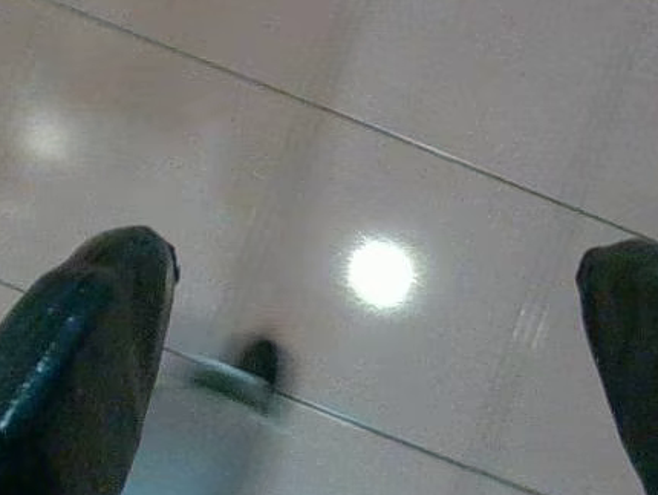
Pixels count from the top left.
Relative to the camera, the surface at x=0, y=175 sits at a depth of 64.2 centimetres.
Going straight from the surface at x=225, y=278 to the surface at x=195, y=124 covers 16.7 centimetres.
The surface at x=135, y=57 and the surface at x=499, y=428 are 54.7 centimetres apart.
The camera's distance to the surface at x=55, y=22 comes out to 67.0 centimetres.
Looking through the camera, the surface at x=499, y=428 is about 63.9 centimetres away.
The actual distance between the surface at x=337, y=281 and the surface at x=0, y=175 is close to 36.5 centimetres.
